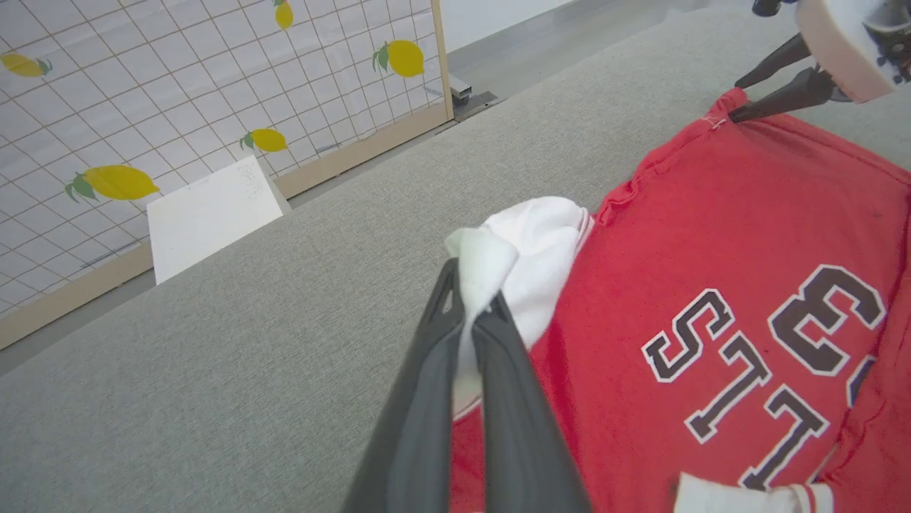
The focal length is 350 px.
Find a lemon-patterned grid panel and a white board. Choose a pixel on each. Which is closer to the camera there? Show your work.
Lemon-patterned grid panel: pixel (178, 85), depth ≈ 56.2 cm
White board: pixel (213, 213), depth ≈ 62.6 cm
Depths: 56.2 < 62.6
Closer: lemon-patterned grid panel
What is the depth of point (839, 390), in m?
0.176
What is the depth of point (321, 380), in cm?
20.3
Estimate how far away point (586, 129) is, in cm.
31.8
